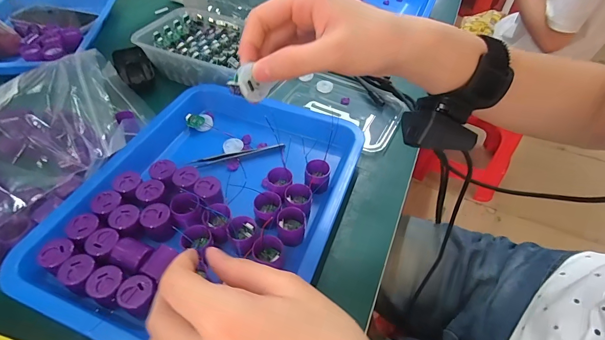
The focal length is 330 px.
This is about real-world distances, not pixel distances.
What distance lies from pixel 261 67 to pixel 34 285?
27.1 cm

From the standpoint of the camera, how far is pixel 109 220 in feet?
1.084

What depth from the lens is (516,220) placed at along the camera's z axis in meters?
1.346

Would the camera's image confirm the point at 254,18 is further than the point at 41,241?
No

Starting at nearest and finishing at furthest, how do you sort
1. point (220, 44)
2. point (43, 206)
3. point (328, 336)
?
point (328, 336) < point (43, 206) < point (220, 44)

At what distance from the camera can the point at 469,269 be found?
442 millimetres

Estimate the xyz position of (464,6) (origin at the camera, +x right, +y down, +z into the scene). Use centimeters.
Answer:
(99.7, -100.4, 205.1)

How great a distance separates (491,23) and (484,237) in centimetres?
89.6

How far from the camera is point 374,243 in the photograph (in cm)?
37.7

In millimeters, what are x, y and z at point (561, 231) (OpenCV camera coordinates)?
(1028, 242, 1323)

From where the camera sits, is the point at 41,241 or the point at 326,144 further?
the point at 326,144

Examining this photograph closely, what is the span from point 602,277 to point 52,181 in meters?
0.580

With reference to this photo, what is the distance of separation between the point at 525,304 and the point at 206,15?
2.046 ft

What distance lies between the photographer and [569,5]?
2.463 feet

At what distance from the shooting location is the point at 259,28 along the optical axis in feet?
0.751

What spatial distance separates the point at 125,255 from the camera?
31.3cm

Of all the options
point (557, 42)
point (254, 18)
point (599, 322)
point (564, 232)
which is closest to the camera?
point (254, 18)

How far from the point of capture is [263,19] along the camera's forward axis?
23.1cm

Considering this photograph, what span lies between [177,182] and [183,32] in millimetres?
304

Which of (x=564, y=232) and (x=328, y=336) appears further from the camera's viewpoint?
(x=564, y=232)

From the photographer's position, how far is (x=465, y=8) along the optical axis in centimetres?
205.9

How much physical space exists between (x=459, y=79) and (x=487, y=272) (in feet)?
0.981

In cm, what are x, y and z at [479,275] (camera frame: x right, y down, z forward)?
(23.0, 13.8, 43.4)
